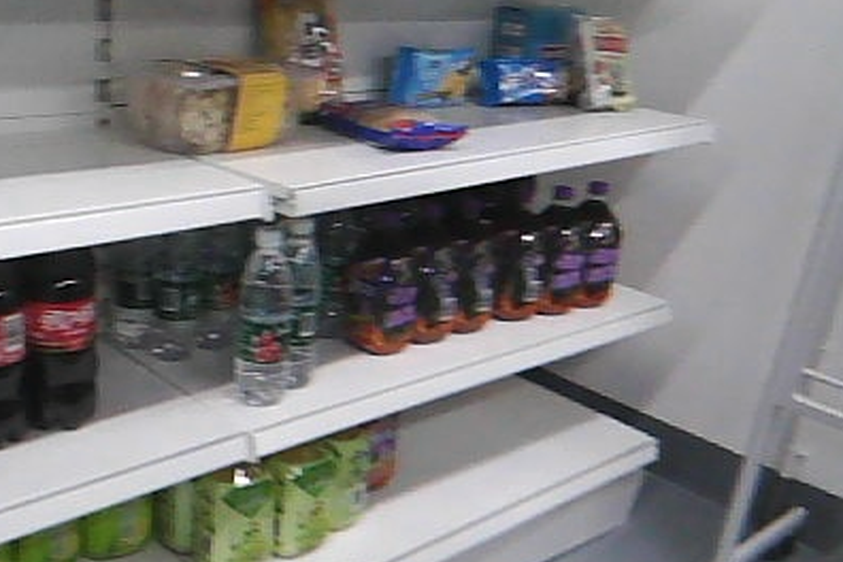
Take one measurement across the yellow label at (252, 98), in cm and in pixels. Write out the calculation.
Actual span ≈ 9.9 cm
Endpoints: (243, 60), (264, 144)
Apparent span = sqrt((264 - 243)^2 + (144 - 60)^2) = 87 px
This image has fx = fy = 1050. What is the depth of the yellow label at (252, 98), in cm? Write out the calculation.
Depth = focal length * actual span / apparent span = 1050 * 9.9 / 87 = 119.5 cm
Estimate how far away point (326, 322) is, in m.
1.502
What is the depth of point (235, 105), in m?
1.207
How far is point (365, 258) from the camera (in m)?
1.434
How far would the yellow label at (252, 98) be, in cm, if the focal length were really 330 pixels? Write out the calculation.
Depth = focal length * actual span / apparent span = 330 * 9.9 / 87 = 37.6 cm
